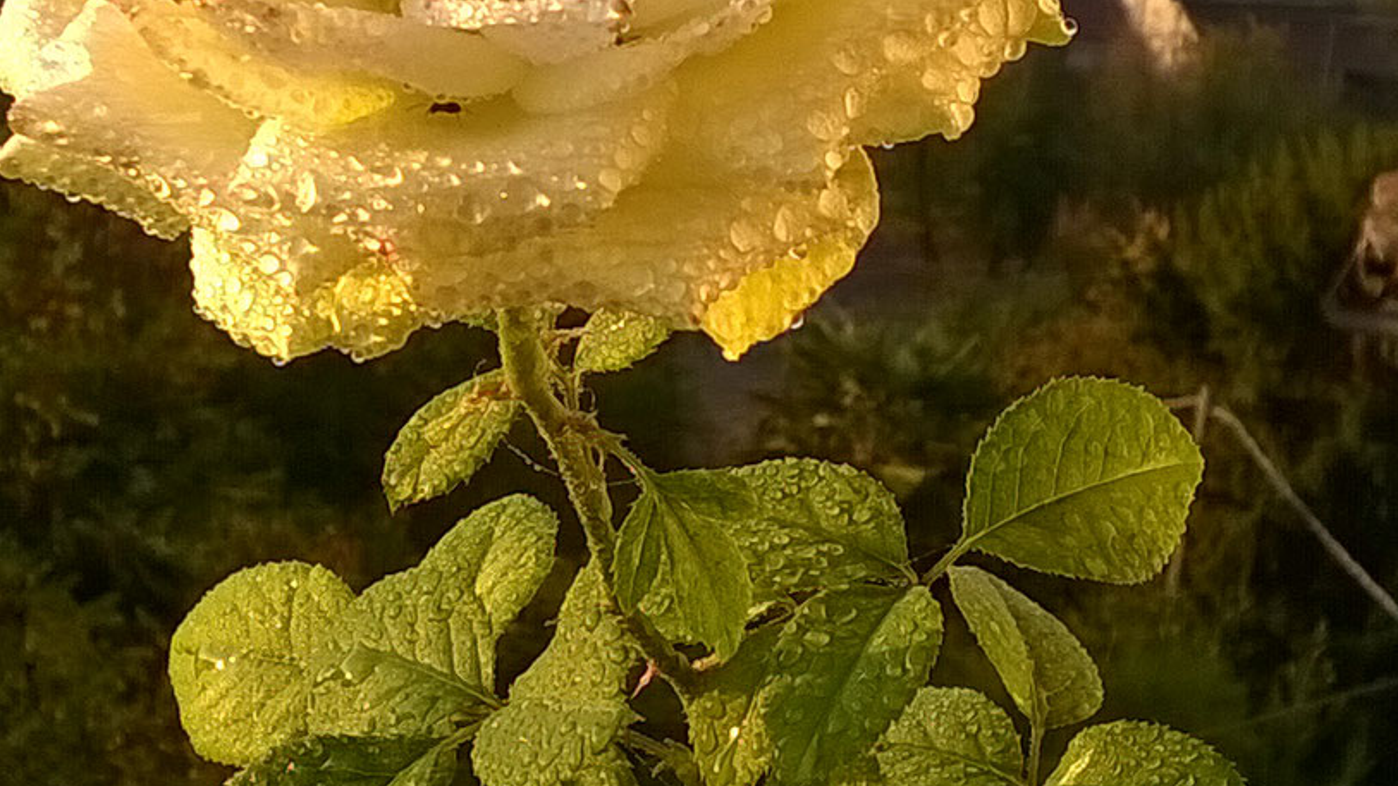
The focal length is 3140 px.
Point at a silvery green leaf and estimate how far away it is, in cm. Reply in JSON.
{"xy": [1080, 482], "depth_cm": 39.0}
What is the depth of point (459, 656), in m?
0.382
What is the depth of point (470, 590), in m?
0.388
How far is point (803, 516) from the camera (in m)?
0.389
